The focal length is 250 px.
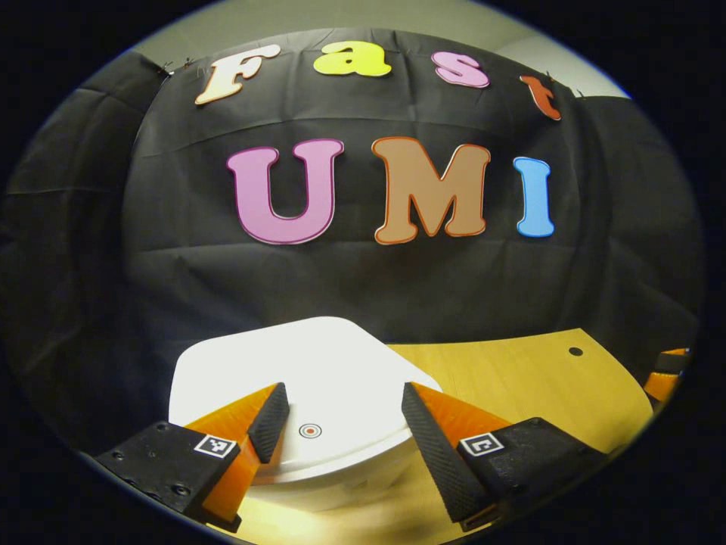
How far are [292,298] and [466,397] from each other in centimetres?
53.2

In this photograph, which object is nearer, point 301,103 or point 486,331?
point 301,103

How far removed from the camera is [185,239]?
56.3 centimetres

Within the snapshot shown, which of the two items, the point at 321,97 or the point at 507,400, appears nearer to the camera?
the point at 507,400

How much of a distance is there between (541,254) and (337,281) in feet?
2.07

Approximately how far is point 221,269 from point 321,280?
29.7 centimetres

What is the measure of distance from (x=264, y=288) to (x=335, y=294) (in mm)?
205

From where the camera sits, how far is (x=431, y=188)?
54.4 cm

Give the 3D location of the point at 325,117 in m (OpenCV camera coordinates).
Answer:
(-0.087, -0.453, 0.489)

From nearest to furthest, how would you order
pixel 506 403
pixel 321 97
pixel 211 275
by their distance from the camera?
1. pixel 506 403
2. pixel 321 97
3. pixel 211 275

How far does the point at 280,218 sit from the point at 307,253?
0.12m

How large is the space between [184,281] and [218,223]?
0.25m

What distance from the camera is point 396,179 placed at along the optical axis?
526 millimetres

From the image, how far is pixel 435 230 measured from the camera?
592mm

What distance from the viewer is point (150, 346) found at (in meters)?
0.57

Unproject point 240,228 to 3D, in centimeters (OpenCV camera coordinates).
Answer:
(-32.9, -13.5, 57.3)

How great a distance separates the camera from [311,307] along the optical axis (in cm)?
66.7

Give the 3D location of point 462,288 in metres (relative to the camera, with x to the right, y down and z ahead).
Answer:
(0.295, 0.054, 0.665)

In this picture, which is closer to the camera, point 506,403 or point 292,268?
point 506,403

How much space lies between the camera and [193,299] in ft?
2.05

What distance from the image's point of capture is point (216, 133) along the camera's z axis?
1.562 feet

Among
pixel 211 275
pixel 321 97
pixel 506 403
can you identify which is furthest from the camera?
pixel 211 275

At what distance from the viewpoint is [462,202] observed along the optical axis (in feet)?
1.85
